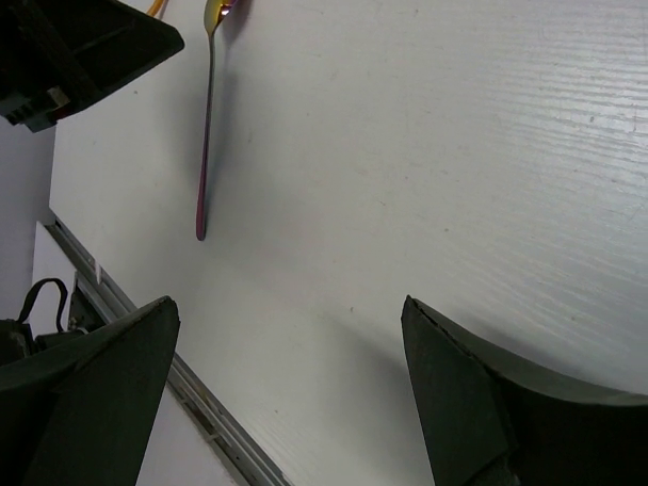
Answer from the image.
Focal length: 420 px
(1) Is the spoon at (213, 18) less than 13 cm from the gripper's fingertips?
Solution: nope
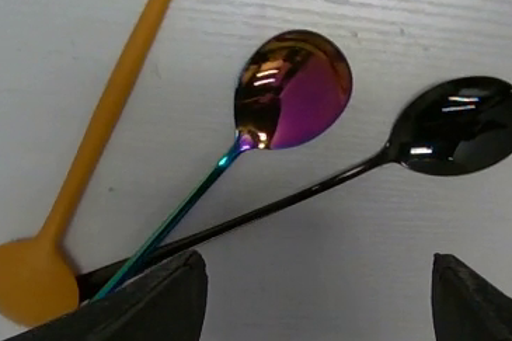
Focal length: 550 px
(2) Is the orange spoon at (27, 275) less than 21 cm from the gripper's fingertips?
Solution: yep
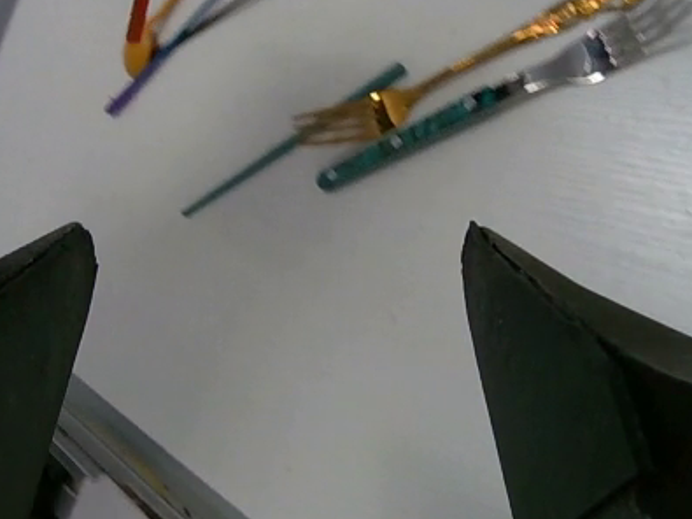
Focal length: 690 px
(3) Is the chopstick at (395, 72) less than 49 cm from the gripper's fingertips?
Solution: yep
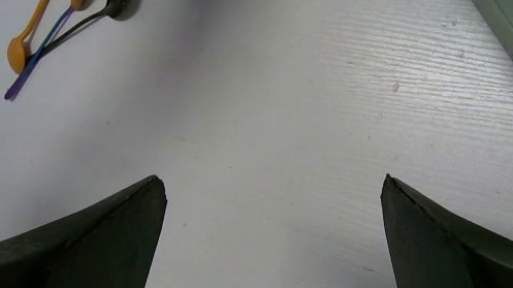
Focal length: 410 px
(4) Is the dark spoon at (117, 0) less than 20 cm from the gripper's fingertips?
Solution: nope
